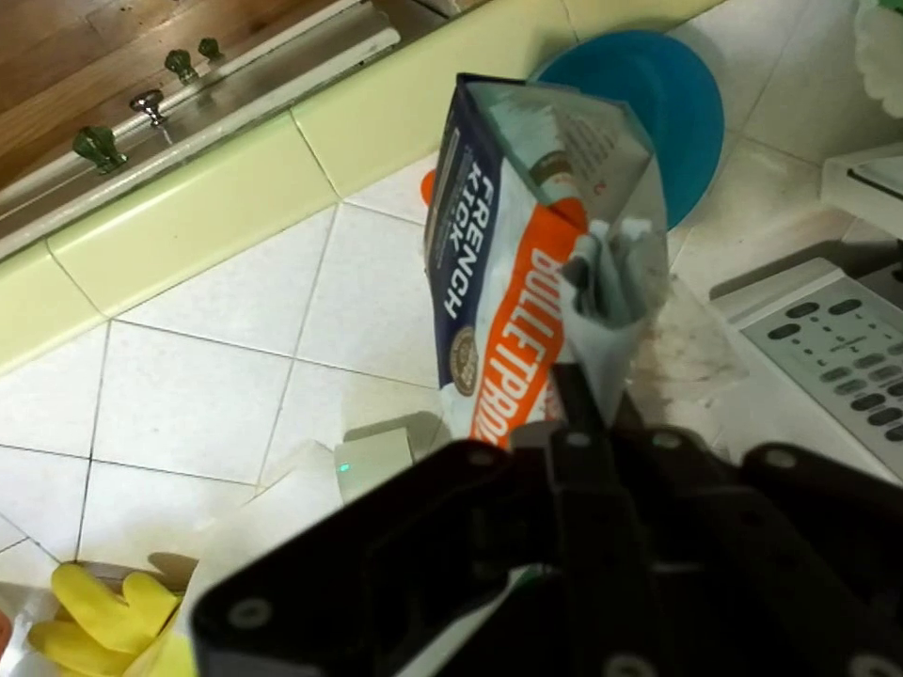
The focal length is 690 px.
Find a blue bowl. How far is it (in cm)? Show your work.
Pixel: (692, 133)
Edges: (590, 39), (714, 176)
Size in pixels = √((714 − 590)² + (176 − 39)²) = 185 px
Real size ≈ 9.9 cm
Distance from the camera = focal length × real size ÷ size in pixels = 690 × 9.9 ÷ 185 = 36.9 cm
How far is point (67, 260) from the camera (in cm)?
38.4
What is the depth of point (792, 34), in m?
0.391
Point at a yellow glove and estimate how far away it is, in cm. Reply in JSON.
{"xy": [100, 616], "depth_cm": 47.8}
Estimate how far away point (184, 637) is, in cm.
7.9
